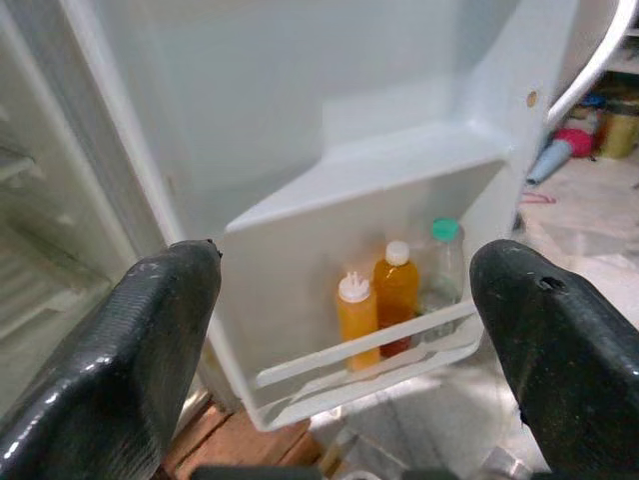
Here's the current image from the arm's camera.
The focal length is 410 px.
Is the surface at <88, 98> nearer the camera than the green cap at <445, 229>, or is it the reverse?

I'd say the surface at <88, 98>.

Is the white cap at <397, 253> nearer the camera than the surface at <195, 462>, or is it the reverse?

I'd say the white cap at <397, 253>.

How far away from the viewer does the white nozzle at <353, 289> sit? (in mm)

Depth: 502 mm.

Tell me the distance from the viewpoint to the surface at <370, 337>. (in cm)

Depth: 52.4 cm.

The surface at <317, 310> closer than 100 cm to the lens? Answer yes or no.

Yes

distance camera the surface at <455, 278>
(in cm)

Depth: 56.7 cm.

